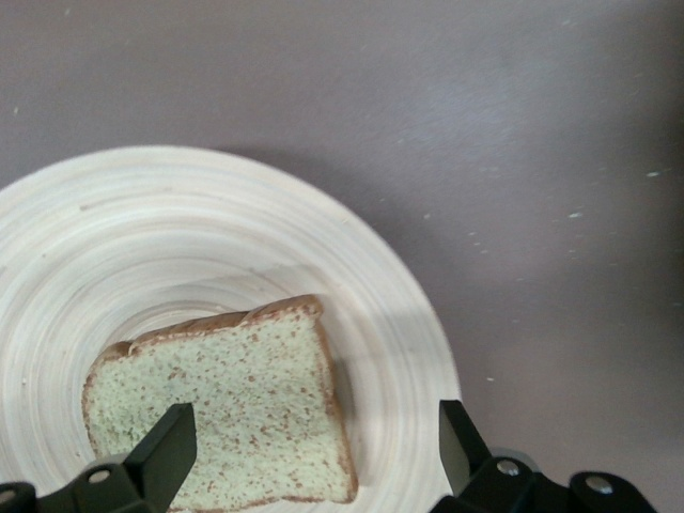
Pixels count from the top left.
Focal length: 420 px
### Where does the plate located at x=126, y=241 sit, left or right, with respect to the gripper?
left

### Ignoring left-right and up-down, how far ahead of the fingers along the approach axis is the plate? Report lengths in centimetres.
approximately 6.2 cm

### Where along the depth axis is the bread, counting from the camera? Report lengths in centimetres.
approximately 22.2 cm

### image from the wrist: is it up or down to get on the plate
up

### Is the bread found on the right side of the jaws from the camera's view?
no

